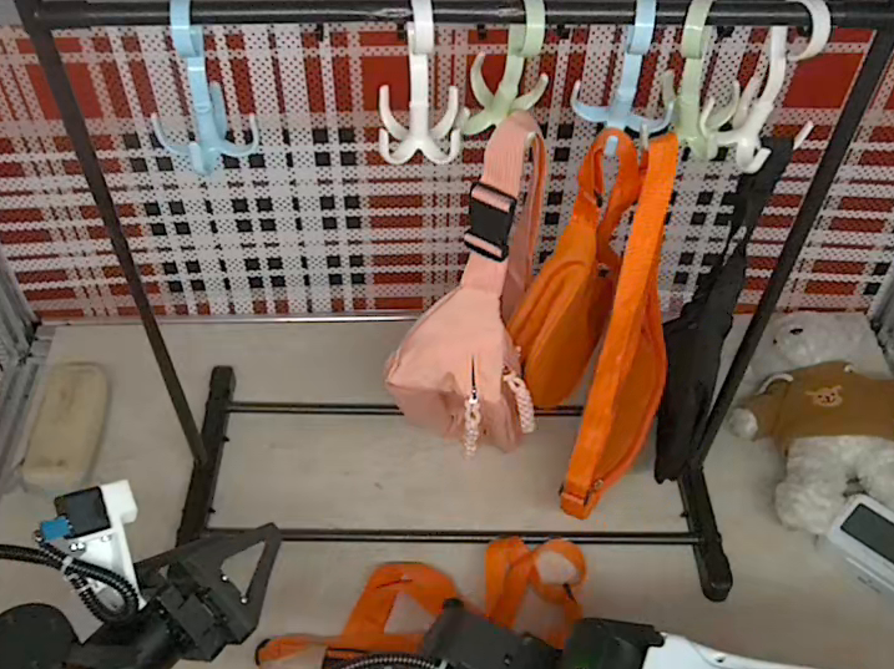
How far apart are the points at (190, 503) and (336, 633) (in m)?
0.231
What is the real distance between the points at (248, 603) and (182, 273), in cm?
70.1
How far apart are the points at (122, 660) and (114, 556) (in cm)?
7.2
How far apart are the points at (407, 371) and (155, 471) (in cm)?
37.7
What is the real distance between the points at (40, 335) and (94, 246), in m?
0.168
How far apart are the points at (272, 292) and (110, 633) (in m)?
0.721
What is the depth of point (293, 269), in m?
1.239
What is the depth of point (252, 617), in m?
0.636
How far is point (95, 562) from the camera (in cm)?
63.2
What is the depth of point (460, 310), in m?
0.840
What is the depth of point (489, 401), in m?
0.857
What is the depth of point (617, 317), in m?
0.811
